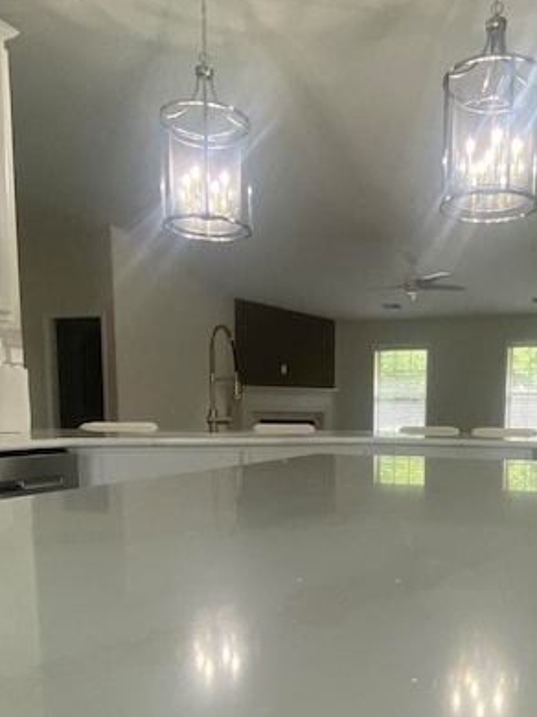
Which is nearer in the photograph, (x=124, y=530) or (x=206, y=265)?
(x=124, y=530)

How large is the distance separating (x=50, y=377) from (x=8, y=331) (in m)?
3.32

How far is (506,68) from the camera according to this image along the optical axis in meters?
2.31

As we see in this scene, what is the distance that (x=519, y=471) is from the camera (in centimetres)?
125

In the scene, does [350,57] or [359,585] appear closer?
[359,585]

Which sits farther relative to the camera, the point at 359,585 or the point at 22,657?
the point at 359,585

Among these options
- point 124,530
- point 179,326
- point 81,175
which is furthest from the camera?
point 179,326

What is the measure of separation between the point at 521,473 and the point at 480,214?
1666 mm

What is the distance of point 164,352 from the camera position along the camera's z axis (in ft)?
21.0

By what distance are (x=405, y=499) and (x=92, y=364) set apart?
18.4ft

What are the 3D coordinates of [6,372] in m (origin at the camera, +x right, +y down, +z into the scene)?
(-0.99, 0.09, 2.82)

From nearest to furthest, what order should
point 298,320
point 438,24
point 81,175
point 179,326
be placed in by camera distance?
point 438,24, point 81,175, point 179,326, point 298,320

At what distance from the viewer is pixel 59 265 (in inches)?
244

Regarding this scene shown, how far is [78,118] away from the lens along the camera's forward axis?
4.49m

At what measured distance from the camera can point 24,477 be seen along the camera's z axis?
2385 millimetres

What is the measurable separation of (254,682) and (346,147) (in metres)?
4.62

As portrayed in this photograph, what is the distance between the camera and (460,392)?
29.1ft

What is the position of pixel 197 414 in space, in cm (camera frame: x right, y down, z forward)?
(-66, 61, 674)

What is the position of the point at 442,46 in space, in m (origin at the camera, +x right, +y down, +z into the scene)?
(0.90, -1.51, 3.59)

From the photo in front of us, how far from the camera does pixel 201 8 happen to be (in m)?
3.48

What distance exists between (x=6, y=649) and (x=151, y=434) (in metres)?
2.82

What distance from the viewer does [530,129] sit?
7.88ft

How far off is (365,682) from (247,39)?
12.4 ft
